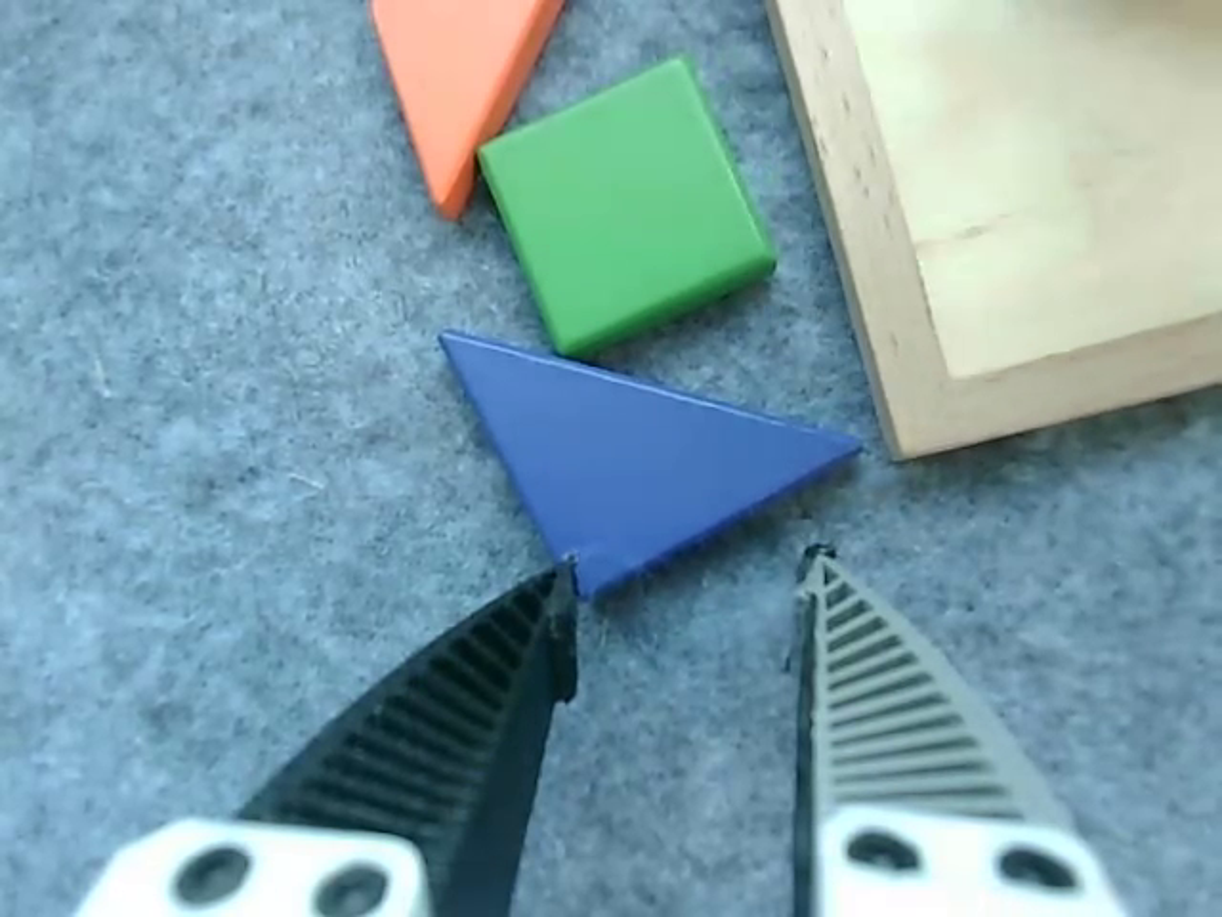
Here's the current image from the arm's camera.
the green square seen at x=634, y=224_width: 1.3 inches
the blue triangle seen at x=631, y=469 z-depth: 4.9 inches
